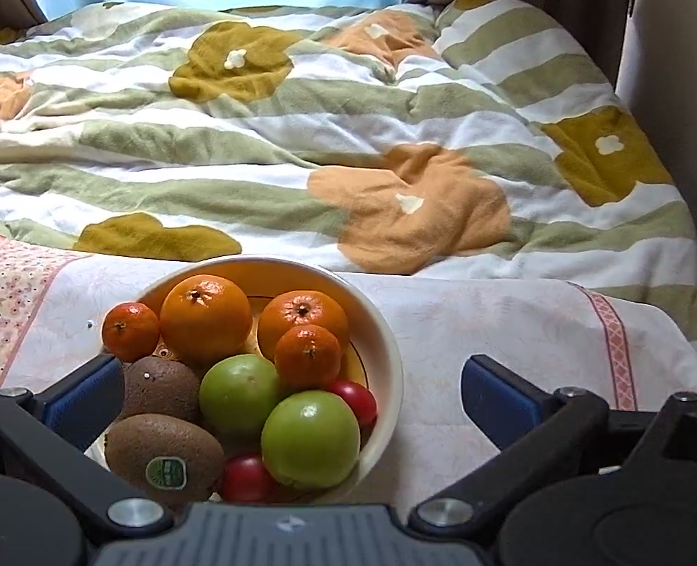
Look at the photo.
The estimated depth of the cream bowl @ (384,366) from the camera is 13.0 in.
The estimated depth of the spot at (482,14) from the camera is 39.4 in.
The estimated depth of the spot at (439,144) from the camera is 31.2 in.
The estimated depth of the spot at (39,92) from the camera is 36.1 in.
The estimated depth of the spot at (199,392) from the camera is 12.0 in.
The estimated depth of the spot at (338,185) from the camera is 28.8 in.
